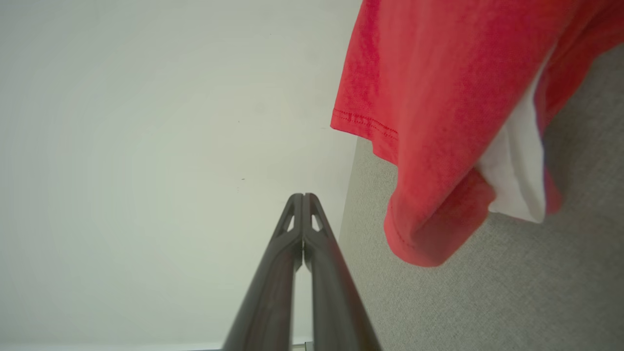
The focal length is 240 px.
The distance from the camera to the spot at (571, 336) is 10 centimeters.
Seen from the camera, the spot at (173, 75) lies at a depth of 46 centimeters.
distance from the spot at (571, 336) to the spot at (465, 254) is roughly 6 centimeters
